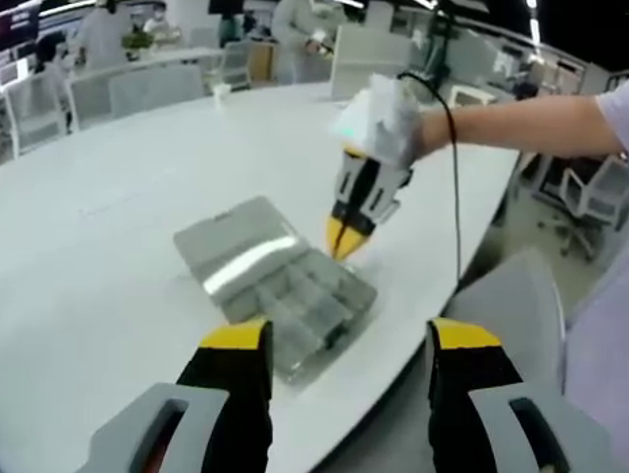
What's the depth to the spot at [180, 343]? In centimeters, please. Roughly is fine. Just the number. 32
Would you say the spot at [192, 79] sits under 200 cm away from the camera? Yes.
Camera distance of the spot at [354, 375]? In centimeters, please. Roughly is fine. Just the number. 32
Depth estimate for the spot at [498, 379], please. In centimeters, please. Roughly is fine. Just the number. 6
Assess if the spot at [259, 284] is at a larger distance from the camera than the spot at [166, 115]. No.
